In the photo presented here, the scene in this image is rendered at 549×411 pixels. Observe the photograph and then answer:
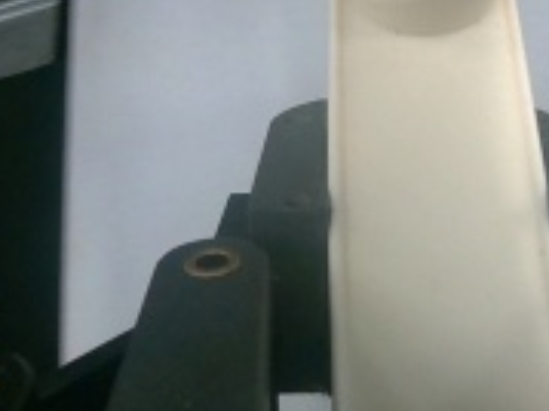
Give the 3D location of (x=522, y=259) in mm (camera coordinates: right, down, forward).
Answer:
(29, 6, 76)

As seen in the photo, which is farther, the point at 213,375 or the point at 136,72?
the point at 136,72

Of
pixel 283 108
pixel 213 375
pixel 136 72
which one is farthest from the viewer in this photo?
pixel 136 72

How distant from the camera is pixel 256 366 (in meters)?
0.060

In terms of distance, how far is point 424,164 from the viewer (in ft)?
0.272

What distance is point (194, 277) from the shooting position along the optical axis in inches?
2.90

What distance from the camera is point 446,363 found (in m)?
0.073

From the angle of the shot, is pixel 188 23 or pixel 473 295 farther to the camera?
pixel 188 23

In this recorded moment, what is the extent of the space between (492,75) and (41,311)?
0.226m

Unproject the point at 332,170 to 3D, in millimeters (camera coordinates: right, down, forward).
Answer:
(8, -5, 85)

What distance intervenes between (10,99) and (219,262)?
292mm

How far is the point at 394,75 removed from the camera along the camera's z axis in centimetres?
8.8

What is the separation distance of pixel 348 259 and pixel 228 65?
182 mm

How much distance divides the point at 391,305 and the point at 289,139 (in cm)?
3.1

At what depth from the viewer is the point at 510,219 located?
78 millimetres

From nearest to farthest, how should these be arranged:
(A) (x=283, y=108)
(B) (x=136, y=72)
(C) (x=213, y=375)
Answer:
(C) (x=213, y=375)
(A) (x=283, y=108)
(B) (x=136, y=72)

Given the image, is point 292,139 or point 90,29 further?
point 90,29

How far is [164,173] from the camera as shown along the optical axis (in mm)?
234

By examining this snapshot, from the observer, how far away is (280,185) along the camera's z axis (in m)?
0.085

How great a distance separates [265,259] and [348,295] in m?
0.011

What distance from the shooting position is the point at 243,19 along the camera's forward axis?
259 millimetres

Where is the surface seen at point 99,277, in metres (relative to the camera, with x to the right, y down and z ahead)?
(-0.054, 0.022, 0.222)

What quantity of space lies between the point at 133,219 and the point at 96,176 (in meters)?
0.025
